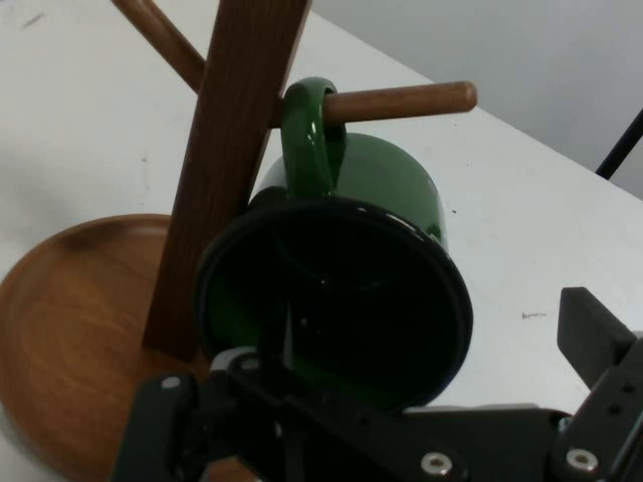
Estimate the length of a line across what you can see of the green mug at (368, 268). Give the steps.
Real span ≈ 7.7 cm
Edges: (249, 207), (471, 320)
Apparent span = √((471 − 249)² + (320 − 207)²) = 249 px
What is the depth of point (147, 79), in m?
0.454
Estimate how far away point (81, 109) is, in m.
0.399
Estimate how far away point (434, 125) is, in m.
0.570
